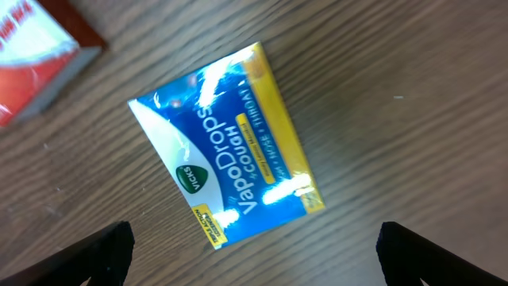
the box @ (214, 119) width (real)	79 millimeters
